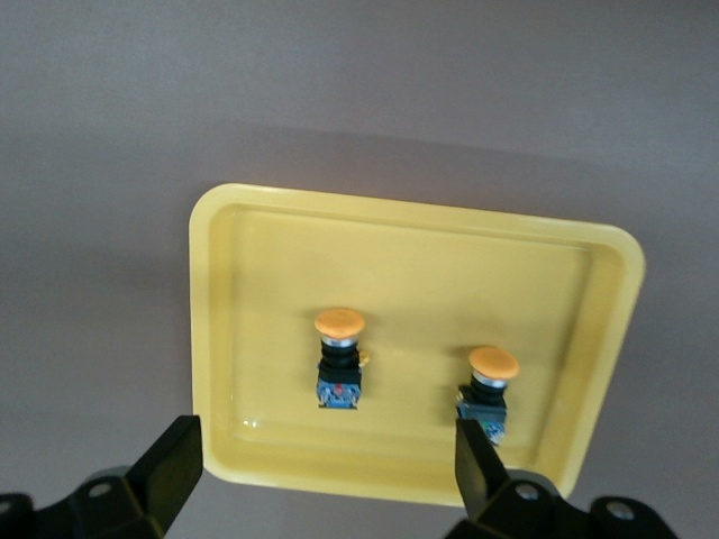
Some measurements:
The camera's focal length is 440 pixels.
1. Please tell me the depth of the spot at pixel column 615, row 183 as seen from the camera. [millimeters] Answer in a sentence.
The estimated depth of the spot at pixel column 615, row 183 from the camera is 324 mm.
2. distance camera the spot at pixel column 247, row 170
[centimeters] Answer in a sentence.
The z-distance from the camera to the spot at pixel column 247, row 170 is 32.9 cm.
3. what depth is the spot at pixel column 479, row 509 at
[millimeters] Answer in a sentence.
In camera coordinates, the spot at pixel column 479, row 509 has a depth of 117 mm.
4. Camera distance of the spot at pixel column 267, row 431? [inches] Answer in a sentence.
The camera sees the spot at pixel column 267, row 431 at a depth of 15.8 in.
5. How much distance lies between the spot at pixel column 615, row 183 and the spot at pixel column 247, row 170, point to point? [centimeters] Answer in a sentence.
Between the spot at pixel column 615, row 183 and the spot at pixel column 247, row 170, the distance is 27.7 cm.
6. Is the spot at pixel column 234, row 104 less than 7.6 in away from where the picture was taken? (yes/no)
no
